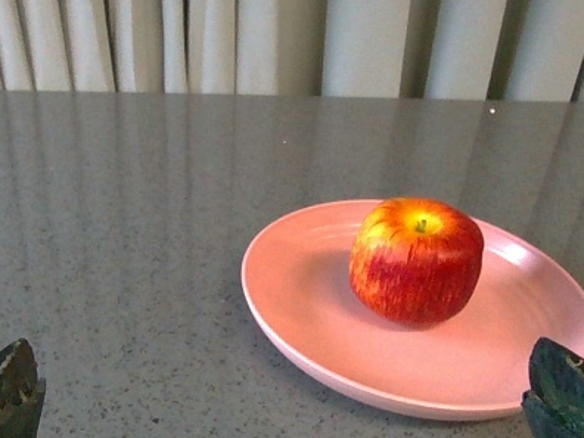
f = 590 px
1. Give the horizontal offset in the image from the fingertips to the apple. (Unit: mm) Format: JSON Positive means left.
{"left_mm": -92}
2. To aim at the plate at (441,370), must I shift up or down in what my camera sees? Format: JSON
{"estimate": "down"}
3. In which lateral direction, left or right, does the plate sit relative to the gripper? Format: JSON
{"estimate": "right"}
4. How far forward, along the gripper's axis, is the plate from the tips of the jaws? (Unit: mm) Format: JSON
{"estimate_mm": 152}
